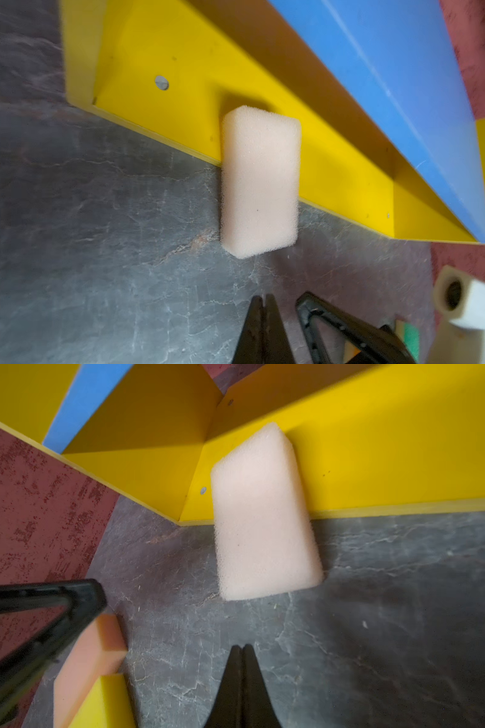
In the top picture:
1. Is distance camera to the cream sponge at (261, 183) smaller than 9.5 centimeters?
no
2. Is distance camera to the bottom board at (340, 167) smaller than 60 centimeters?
yes
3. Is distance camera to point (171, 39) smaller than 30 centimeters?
yes
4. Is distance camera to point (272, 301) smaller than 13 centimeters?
yes
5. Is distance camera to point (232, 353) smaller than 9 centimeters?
no
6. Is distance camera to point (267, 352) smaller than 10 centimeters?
yes
